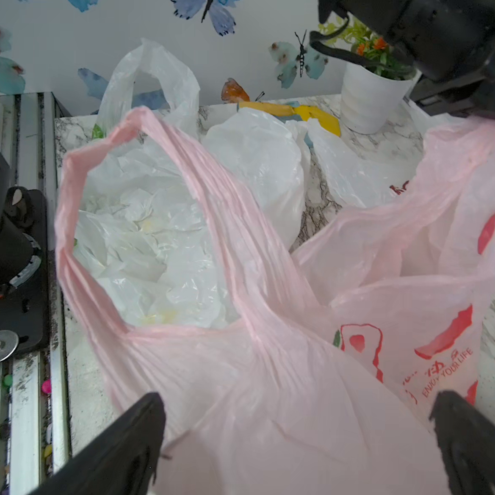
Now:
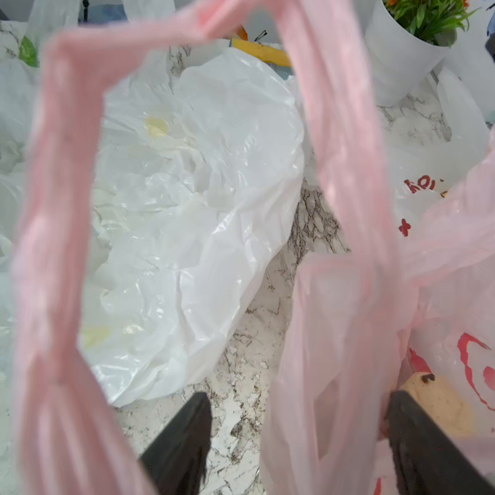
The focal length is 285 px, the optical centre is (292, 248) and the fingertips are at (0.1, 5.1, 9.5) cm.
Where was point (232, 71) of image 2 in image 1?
[246, 122]
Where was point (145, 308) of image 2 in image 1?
[200, 295]
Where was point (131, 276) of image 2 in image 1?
[186, 275]
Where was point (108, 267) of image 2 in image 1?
[167, 274]
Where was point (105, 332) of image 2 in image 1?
[174, 314]
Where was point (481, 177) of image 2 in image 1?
[424, 167]
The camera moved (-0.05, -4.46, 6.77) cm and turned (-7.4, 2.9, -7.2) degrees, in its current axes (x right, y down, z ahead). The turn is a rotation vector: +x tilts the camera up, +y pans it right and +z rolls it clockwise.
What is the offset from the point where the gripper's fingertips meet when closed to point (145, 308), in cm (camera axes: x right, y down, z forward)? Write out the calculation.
Match in image 1: (200, 295)
Lens distortion: small
With the camera's turn undone = (200, 295) rotated by (7.4, -2.9, 7.2) degrees = (182, 246)
Parallax in y = 246 − 308 = -62 px
Pixels from centre = 246 − 248 = -2 px
Depth = (focal length × move down − pixels from centre × move ahead) ÷ parallax = (285 × (-4.46) − (-2) × 6.77) ÷ (-62) = (-1271.1 − (-13.54)) ÷ (-62) = -1257.56 ÷ (-62) = 20.3 cm
Right of the camera ≈ -10.5 cm
Down from the camera ≈ 4.0 cm
Offset = (right, down, depth) − fingertips = (-10.5, 4.0, 20.3) − (0.1, 5.1, 9.5) = (-10.6, -1.1, 10.8) cm
Between the fingers? no
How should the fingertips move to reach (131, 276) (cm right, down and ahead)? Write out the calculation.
Match in image 1: (186, 275)
Lens distortion: small
With the camera's turn undone = (186, 275) rotated by (7.4, -2.9, 7.2) degrees = (169, 224)
Parallax in y = 224 − 276 = -52 px
Pixels from centre = 224 − 248 = -24 px
Depth = (focal length × move down − pixels from centre × move ahead) ÷ parallax = (285 × (-4.46) − (-24) × 6.77) ÷ (-52) = (-1271.1 − (-162.48)) ÷ (-52) = -1108.62 ÷ (-52) = 21.3 cm
Right of the camera = (x − centre x) × depth ÷ focal length = (131 − 292) × 21.3 ÷ 285 = -12.0 cm
Down from the camera = (y − centre y) × depth ÷ focal length = (276 − 248) × 21.3 ÷ 285 = 2.1 cm
Offset = (right, down, depth) − fingertips = (-12.0, 2.1, 21.3) − (0.1, 5.1, 9.5) = (-12.1, -3.0, 11.8) cm
Between the fingers? no
